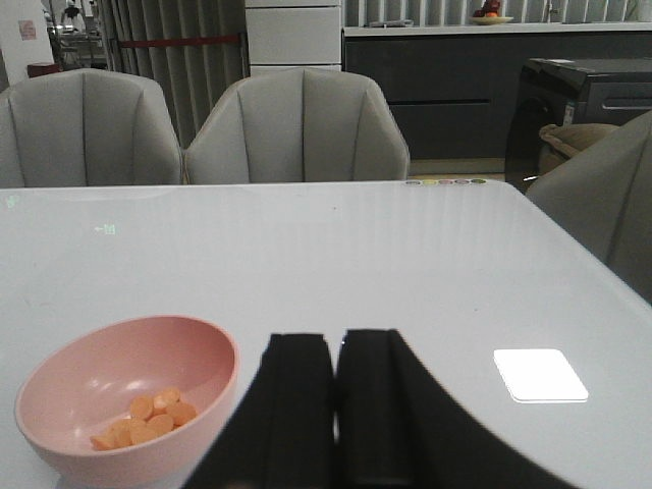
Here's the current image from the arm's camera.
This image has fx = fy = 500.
What's the camera's distance to point (143, 227), in m?

Approx. 0.705m

How far does point (305, 111) sit from point (228, 136), in m?

Approx. 0.184m

distance camera point (228, 136)
In m, please.

Approx. 1.101m

